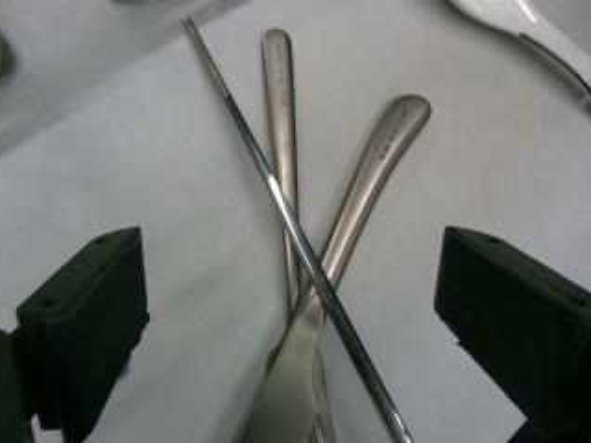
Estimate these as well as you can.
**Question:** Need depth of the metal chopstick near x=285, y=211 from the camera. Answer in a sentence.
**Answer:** Seen from the camera, the metal chopstick near x=285, y=211 lies at a depth of 6.5 inches.

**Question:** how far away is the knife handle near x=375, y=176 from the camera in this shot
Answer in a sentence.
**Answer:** Measured from the camera, the knife handle near x=375, y=176 is 7.1 inches away.

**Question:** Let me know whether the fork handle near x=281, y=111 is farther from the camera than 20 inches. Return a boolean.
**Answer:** false

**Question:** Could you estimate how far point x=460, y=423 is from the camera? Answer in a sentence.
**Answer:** In camera coordinates, point x=460, y=423 has a depth of 6.8 inches.

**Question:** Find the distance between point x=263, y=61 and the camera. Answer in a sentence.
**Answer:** Point x=263, y=61 is at a depth of 7.0 inches.

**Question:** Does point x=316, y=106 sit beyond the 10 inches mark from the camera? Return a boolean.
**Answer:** false

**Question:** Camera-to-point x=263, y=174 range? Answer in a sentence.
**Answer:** Relative to the camera, point x=263, y=174 sits at a depth of 6.6 inches.

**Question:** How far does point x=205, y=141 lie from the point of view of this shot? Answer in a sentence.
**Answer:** Along the camera's viewing axis, point x=205, y=141 is 6.4 inches out.

